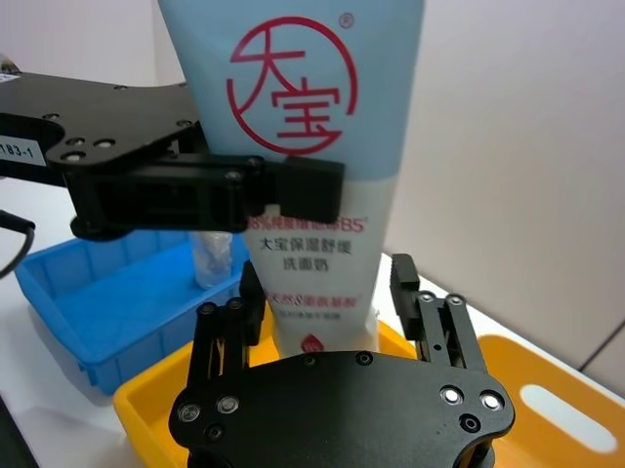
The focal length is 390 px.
Q1. I want to know how far the spot at pixel (362, 189) is from the camera. Measure in millimeters. Roughly is fine. Say it as you would aloud.
A1. One hundred eight millimetres.

Q2. If I'm looking through this camera, how far away is the spot at pixel (445, 222)? Measure in millimeters. Roughly is fine. Say it as you would aloud.
A2. Five hundred fifty-six millimetres.

Q3. Of the two, the spot at pixel (493, 406) and the spot at pixel (518, 243), which one is farther back?
A3. The spot at pixel (518, 243).

Q4. Which one's further back, the spot at pixel (544, 349) or the spot at pixel (599, 114)?
A4. The spot at pixel (544, 349).

Q5. Judge whether the spot at pixel (101, 53) lies more than 500 millimetres away from the camera. Write 1 for yes and 0 for no.
A5. 1

Q6. Estimate the true distance between the spot at pixel (544, 349) and the spot at pixel (599, 114). Measure in millimeters. Roughly is fine. Say it as you would aloud.
A6. Three hundred sixteen millimetres.

